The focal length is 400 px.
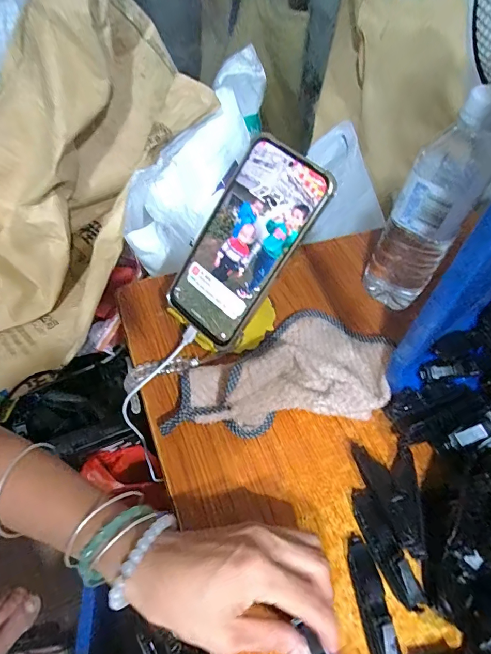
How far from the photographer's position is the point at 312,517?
0.308 metres

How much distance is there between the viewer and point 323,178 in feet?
0.986

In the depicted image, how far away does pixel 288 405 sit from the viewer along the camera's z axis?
0.337m

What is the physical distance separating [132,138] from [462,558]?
76.9 cm

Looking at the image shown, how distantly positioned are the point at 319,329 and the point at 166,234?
241 millimetres

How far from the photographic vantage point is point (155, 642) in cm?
54.1

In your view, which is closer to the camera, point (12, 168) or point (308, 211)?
point (308, 211)

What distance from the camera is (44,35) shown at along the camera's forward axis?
58.5 centimetres

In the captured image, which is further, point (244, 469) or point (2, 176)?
point (2, 176)

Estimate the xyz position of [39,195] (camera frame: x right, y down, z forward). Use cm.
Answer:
(-34.0, -21.8, 66.2)

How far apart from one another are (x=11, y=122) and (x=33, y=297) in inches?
11.52

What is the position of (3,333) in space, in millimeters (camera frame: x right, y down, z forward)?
(-426, 11, 707)

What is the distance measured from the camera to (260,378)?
13.14 inches

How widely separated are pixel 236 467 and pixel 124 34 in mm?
727

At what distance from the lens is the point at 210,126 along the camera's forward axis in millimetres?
764

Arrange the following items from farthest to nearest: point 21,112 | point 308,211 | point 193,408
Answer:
1. point 21,112
2. point 193,408
3. point 308,211

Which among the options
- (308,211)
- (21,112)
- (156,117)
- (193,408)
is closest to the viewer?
(308,211)

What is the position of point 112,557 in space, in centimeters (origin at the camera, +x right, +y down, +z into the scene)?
(-8.0, 13.9, 24.2)

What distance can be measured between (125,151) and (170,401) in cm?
56.8

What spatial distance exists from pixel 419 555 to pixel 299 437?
11.9 cm

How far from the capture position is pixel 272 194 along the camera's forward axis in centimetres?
32.1

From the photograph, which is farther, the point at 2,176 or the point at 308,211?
the point at 2,176

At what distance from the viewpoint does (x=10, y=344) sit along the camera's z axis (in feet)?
2.260
